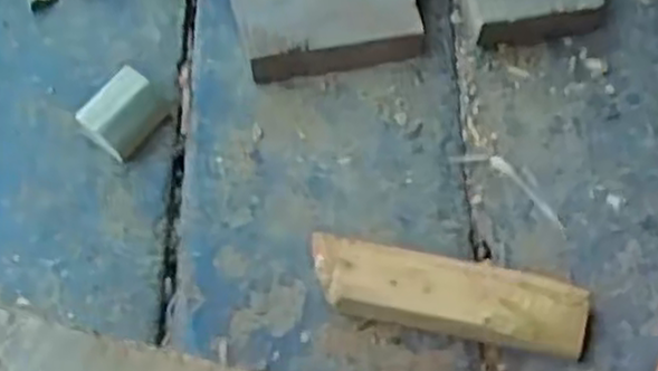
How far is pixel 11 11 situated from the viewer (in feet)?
2.323

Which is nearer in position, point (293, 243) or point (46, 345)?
point (46, 345)

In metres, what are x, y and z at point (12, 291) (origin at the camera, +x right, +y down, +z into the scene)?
(-0.231, 0.077, 0.616)

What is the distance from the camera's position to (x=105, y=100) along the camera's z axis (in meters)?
0.637

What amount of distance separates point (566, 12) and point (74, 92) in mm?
401

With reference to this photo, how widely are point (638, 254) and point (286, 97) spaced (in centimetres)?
29.5

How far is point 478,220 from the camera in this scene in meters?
0.655

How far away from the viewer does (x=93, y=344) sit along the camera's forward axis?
0.436m

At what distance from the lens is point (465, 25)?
0.720m

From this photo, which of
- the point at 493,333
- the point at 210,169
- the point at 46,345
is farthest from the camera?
the point at 210,169

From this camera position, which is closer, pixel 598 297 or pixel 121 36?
pixel 598 297

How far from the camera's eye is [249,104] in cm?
68.0

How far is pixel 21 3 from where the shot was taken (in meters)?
0.707

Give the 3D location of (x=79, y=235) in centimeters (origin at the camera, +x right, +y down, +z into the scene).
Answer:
(-18.6, 3.7, 63.0)

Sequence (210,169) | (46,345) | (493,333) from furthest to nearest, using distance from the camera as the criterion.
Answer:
(210,169)
(493,333)
(46,345)

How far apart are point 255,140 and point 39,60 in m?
0.193

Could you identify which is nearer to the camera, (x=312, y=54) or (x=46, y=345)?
(x=46, y=345)

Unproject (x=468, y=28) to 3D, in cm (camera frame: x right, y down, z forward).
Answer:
(11.6, -13.1, 71.2)

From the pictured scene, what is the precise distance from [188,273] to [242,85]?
0.524 ft

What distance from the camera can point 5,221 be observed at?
0.637 m

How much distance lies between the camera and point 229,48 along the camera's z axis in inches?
27.66

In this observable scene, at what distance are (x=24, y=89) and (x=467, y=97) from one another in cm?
36.1

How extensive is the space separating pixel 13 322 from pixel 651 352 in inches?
16.88
